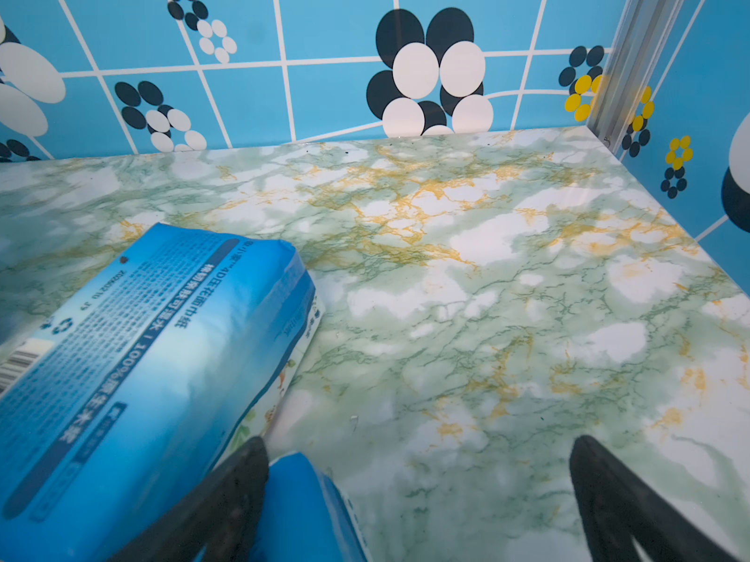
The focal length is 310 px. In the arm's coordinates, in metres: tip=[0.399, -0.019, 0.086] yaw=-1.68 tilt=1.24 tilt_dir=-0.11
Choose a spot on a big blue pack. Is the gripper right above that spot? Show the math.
Big blue pack: at (149, 377)
Where the gripper would land: (413, 508)
Error right in the image ≈ -0.098 m
Error up in the image ≈ 0.025 m
Image right, in the arm's axes = (cos(yaw), sin(yaw)) = (cos(-1.68), sin(-1.68)) = (-0.109, -0.994)
Image up, in the arm's axes = (-sin(yaw), cos(yaw)) = (0.994, -0.109)
Move = error right × image right + error up × image up = -0.098 × (-0.109, -0.994) + 0.025 × (0.994, -0.109) = (0.036, 0.095) m
New position = tip + move = (0.399, -0.019) + (0.036, 0.095) = (0.435, 0.076) m
Length of the move = √(0.036² + 0.095²) = 0.102 m
Lined up (within 0.02 m)? 0.102 ≥ 0.02, so no
